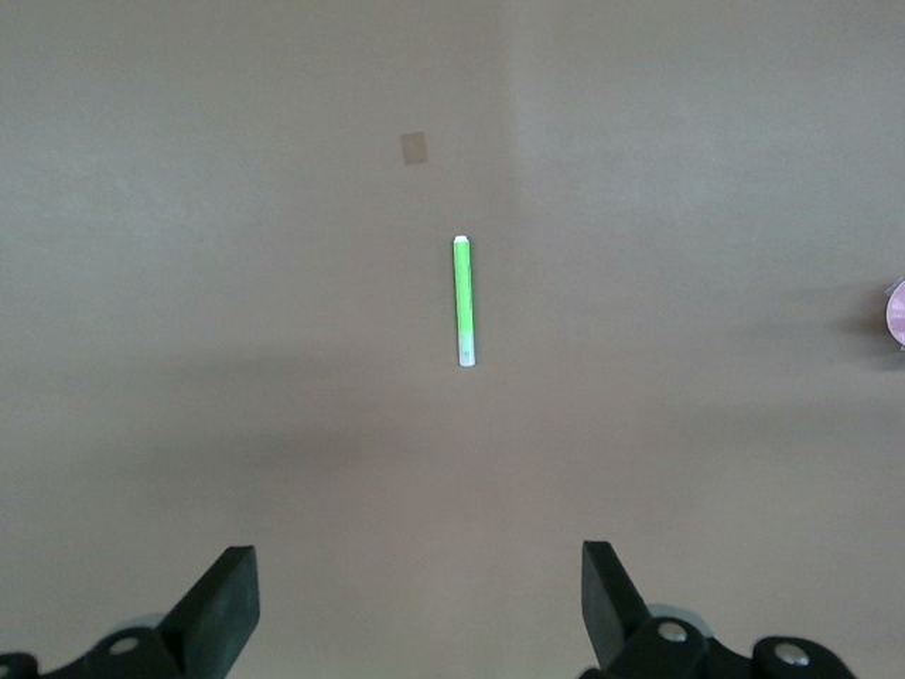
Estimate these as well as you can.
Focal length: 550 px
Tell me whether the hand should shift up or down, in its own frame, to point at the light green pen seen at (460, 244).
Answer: up
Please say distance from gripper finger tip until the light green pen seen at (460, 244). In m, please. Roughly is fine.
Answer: 0.42m
